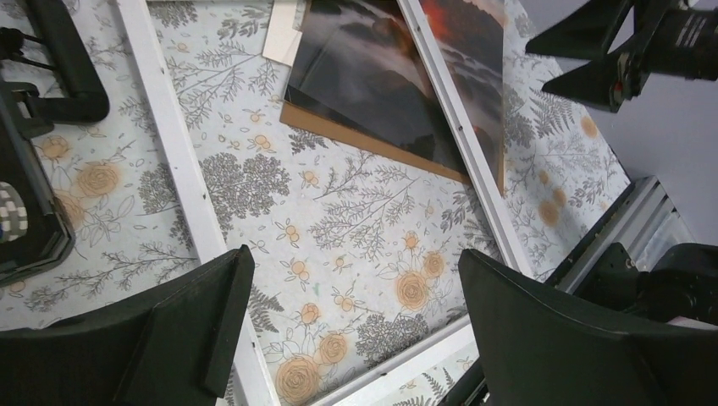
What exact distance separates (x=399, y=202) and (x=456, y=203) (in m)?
0.083

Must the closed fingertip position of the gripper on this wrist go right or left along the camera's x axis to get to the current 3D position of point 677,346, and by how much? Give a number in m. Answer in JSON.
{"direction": "right", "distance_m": 0.044}

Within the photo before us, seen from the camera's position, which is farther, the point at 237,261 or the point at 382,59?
the point at 382,59

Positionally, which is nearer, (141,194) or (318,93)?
(141,194)

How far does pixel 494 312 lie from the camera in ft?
0.363

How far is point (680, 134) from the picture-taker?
618 millimetres

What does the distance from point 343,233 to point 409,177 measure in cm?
11.2

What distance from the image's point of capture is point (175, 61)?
0.348 m

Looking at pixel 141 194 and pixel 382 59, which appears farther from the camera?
pixel 382 59

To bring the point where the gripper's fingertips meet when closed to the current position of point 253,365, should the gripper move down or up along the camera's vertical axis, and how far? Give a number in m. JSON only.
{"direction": "down", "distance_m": 0.115}

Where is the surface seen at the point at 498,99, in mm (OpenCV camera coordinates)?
(203, -159, 535)

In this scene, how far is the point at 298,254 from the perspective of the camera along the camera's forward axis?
351 mm

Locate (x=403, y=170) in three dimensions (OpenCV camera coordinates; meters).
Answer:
(0.050, -0.043, 0.430)

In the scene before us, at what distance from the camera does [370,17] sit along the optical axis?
0.467m

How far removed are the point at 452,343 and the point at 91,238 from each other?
34.6cm

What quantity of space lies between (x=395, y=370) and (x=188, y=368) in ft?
0.923

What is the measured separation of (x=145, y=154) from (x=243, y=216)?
0.099 meters

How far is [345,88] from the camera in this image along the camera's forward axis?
16.55 inches

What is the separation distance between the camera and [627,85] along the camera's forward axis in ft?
1.172

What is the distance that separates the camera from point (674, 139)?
0.626m

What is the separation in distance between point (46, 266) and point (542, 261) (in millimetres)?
523

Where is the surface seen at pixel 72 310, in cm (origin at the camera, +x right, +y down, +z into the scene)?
(-21.4, 7.7, 26.7)

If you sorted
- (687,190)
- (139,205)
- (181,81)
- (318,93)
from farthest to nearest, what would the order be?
(687,190)
(318,93)
(181,81)
(139,205)

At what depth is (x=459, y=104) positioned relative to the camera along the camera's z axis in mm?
458

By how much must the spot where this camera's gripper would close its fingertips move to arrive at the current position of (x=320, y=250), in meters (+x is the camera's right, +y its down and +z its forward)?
(-0.038, 0.025, 0.212)

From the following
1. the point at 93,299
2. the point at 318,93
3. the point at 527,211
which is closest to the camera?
the point at 93,299

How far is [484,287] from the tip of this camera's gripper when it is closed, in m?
0.053
